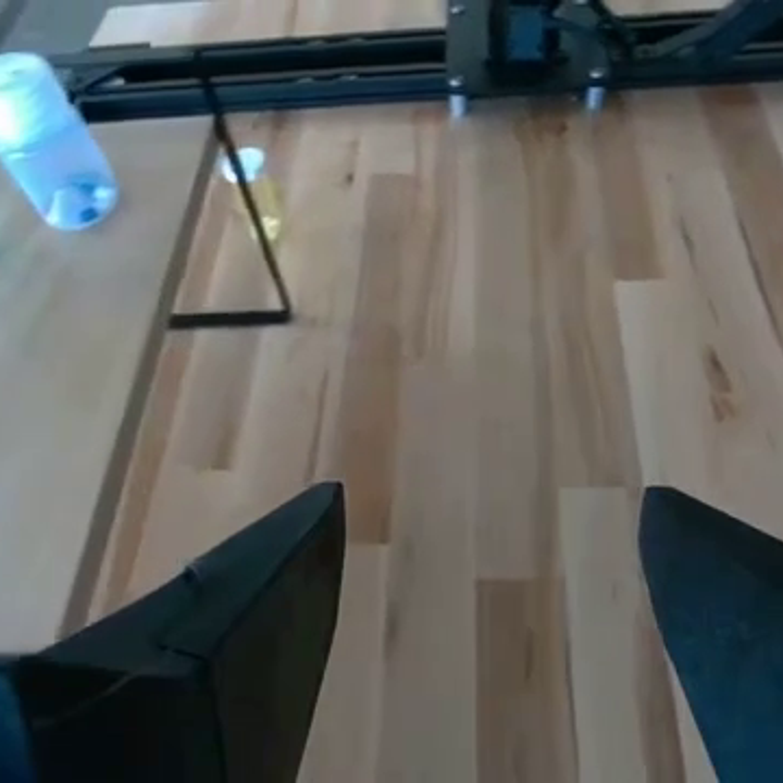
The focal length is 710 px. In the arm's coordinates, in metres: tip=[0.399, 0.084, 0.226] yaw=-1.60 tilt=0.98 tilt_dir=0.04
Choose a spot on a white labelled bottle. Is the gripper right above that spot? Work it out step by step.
White labelled bottle: pixel (25, 112)
Going straight down, the gripper lands at: (522, 765)
Error right in the picture: about -0.168 m
Error up in the picture: about 0.186 m
Picture right, in the arm's axes = (cos(yaw), sin(yaw)) = (cos(-1.60), sin(-1.60)) = (-0.029, -1.000)
Picture up, in the arm's axes = (-sin(yaw), cos(yaw)) = (1.000, -0.029)
Move = error right * picture right + error up * picture up = -0.168 * (-0.029, -1.000) + 0.186 * (1.000, -0.029) = (0.191, 0.163) m
Goal = tip + move = (0.399, 0.084) + (0.191, 0.163) = (0.590, 0.247) m
Length of the move = sqrt(0.191^2 + 0.163^2) = 0.251 m
Lined up (within 0.02 m)? 0.251 >= 0.02, so no
